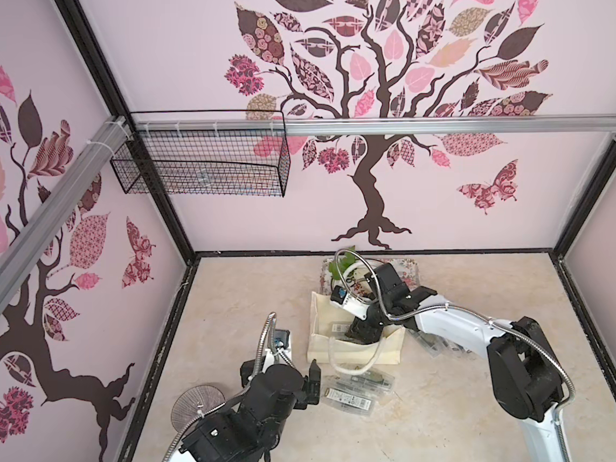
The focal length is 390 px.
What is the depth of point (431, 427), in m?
0.885
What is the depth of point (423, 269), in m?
1.210
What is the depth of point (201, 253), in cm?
125.4
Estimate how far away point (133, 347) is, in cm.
92.5
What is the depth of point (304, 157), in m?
1.034
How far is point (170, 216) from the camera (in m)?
1.108
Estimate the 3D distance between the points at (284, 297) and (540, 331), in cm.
73.3
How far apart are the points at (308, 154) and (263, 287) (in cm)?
40.2
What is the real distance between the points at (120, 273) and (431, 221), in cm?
85.4
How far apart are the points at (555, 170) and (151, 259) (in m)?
1.137
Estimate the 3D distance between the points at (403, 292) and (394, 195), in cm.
44.8
